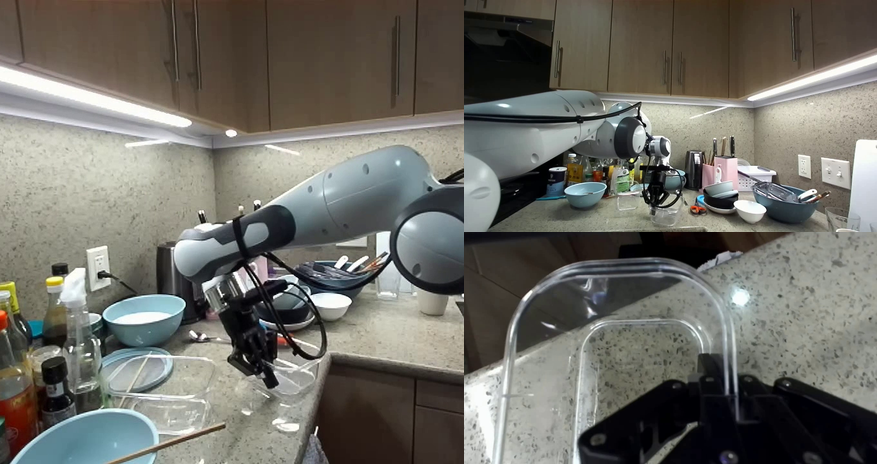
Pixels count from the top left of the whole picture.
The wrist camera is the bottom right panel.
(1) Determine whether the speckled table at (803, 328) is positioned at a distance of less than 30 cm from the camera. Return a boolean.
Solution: true
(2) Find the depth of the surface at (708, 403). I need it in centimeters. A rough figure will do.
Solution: ~10 cm
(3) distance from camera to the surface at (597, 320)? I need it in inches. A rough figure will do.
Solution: ~8 in
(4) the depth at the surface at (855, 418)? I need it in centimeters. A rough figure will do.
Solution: ~10 cm
